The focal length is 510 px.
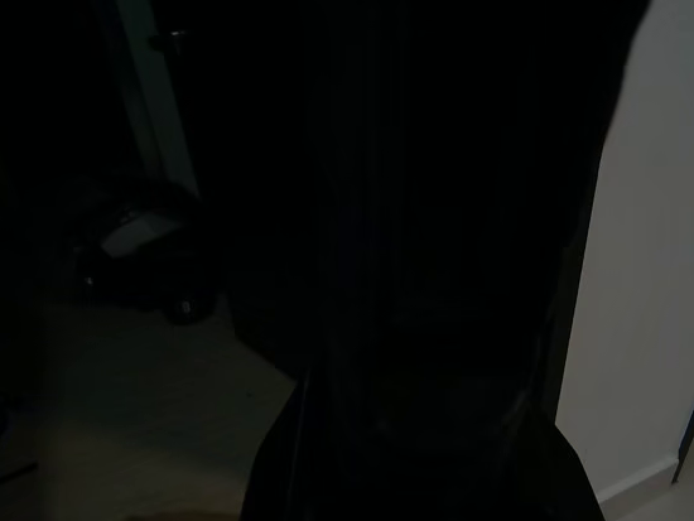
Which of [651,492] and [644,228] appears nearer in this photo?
[644,228]

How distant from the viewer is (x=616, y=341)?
67.5 cm

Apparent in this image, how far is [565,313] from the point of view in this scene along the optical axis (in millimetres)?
590

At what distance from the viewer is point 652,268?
0.629m

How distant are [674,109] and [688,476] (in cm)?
81.4

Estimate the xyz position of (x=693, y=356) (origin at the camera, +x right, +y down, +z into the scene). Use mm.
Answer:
(537, 149, 780)

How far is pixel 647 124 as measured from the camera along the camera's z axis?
50.2cm

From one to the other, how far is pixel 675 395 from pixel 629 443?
108 mm

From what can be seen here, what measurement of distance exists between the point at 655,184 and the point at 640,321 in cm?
21.3

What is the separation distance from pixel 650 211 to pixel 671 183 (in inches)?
1.46

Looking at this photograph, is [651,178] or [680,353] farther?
[680,353]

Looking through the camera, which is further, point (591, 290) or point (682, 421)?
point (682, 421)

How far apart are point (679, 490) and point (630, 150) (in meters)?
0.788

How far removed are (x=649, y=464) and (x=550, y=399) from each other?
39.3 centimetres

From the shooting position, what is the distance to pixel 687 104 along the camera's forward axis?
1.679ft

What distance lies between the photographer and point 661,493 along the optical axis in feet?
3.122

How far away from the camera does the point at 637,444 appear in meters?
0.836

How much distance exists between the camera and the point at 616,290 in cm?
62.0

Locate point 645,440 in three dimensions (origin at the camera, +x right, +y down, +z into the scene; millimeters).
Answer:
(498, 302, 841)

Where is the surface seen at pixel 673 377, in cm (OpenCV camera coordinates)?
(50.9, 18.4, 78.5)

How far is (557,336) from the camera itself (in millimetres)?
603
